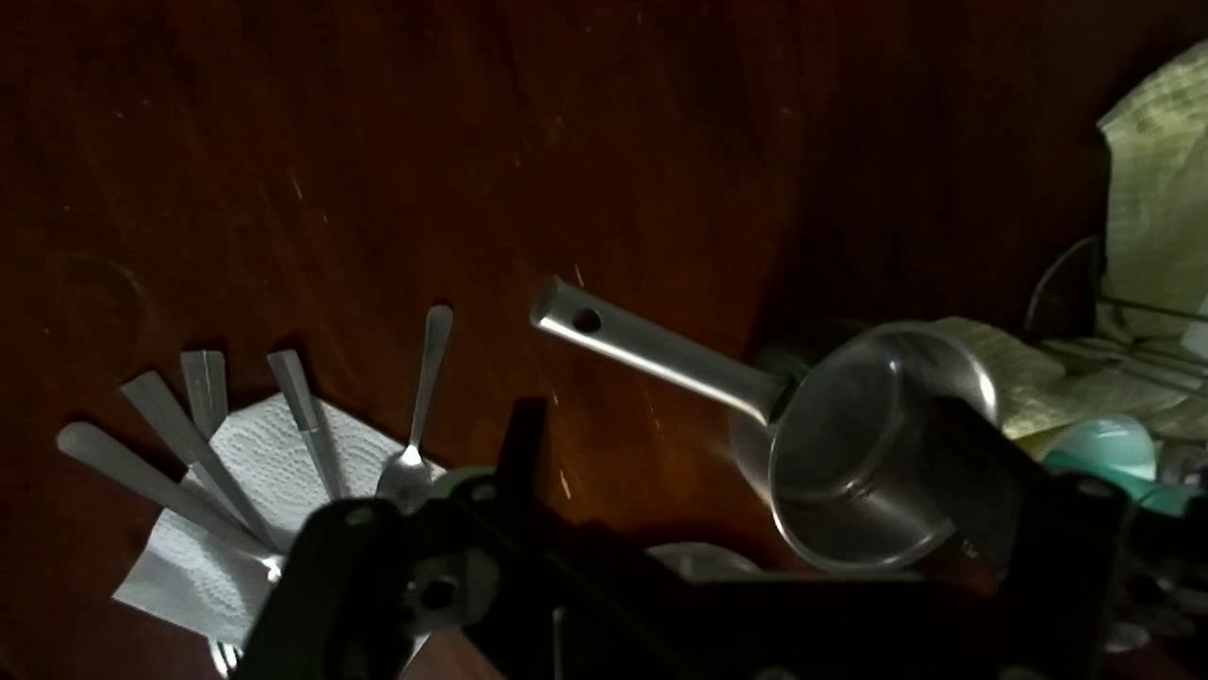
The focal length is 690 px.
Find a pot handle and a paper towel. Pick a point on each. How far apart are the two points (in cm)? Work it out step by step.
Pot handle: pixel (572, 314), depth ~ 29.1 cm
Paper towel: pixel (194, 584), depth ~ 37.3 cm
Difference across the image ~ 25.1 cm
Depth difference = 37.3 - 29.1 = 8.2 cm
Total distance = sqrt(difference across the image**2 + depth difference**2) = sqrt(25.1**2 + 8.2**2) = 26.4 cm
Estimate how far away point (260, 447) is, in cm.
37.2
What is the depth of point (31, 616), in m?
0.36
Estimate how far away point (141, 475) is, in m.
0.36
